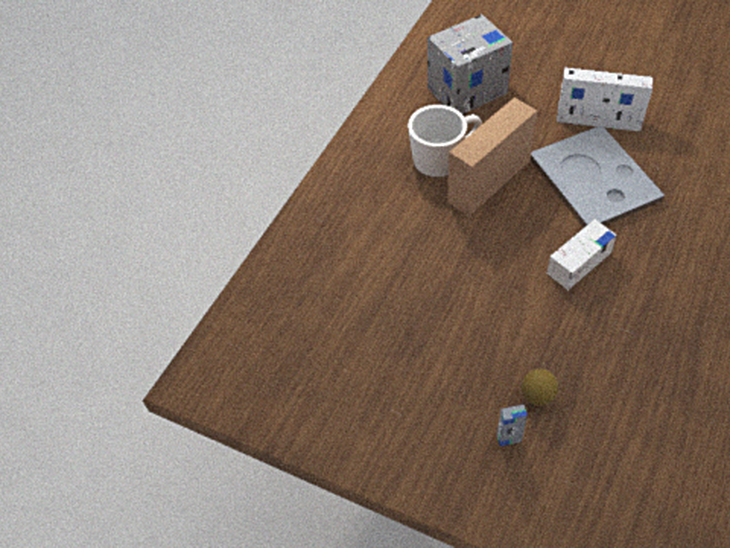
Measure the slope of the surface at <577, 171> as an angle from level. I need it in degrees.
0

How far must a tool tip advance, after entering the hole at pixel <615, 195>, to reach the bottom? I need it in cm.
0.7

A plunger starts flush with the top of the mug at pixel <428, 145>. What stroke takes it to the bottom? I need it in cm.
5.4

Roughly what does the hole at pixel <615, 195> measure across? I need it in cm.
2.3

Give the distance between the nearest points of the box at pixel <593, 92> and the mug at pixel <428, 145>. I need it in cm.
11.7

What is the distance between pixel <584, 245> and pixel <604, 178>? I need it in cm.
13.9

